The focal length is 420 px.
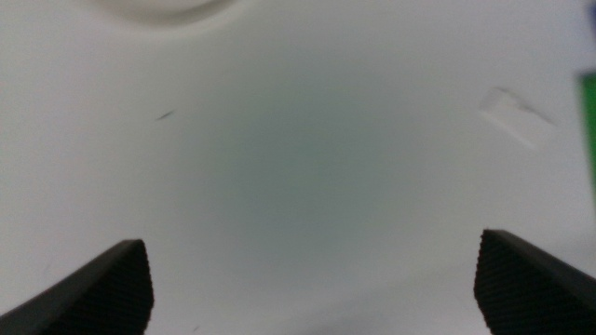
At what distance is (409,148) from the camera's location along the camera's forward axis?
318 millimetres

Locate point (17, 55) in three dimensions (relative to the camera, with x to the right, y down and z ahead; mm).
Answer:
(-217, -91, 334)

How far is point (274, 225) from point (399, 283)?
4.04 inches

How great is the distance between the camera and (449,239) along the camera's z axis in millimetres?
315

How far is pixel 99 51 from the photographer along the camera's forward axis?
332mm

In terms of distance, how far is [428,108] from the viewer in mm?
319

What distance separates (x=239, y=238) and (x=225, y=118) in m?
0.09

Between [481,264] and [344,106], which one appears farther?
[344,106]

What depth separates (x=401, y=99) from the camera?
1.050ft

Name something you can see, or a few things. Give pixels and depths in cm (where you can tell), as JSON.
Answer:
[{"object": "white bowl", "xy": [164, 7]}, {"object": "small white scrap", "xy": [515, 117], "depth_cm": 31.5}]

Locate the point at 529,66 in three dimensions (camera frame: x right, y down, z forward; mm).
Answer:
(177, -77, 316)

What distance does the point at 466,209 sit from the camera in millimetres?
315

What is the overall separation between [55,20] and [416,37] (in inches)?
11.16

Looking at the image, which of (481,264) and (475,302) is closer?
(481,264)

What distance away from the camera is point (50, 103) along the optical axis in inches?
13.01

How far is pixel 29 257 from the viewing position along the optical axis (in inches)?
12.72

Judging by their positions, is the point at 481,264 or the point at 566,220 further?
the point at 566,220

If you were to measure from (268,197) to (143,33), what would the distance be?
0.532ft
